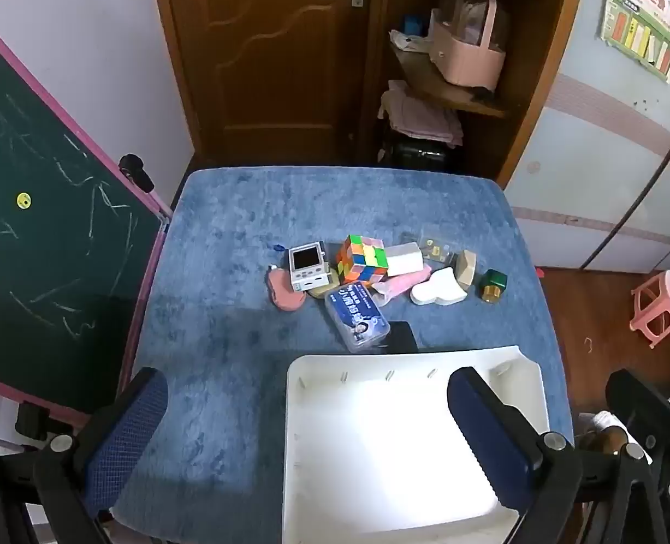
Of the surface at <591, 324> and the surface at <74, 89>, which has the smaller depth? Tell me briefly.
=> The surface at <74, 89> is closer to the camera.
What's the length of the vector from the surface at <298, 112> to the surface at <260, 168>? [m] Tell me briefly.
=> Around 0.928 metres.
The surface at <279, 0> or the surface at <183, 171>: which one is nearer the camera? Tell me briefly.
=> It's the surface at <279, 0>.
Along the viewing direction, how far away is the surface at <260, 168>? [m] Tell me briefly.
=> I'd estimate 0.612 metres.
